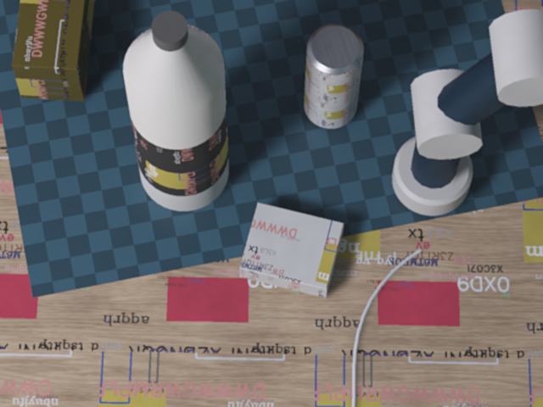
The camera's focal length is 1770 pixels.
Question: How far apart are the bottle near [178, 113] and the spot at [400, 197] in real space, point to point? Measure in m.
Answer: 0.31 m.

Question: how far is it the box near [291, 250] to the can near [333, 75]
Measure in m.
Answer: 0.17 m.

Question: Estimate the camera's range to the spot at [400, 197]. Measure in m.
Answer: 1.74 m.

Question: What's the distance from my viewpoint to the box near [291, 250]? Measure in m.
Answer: 1.70 m.

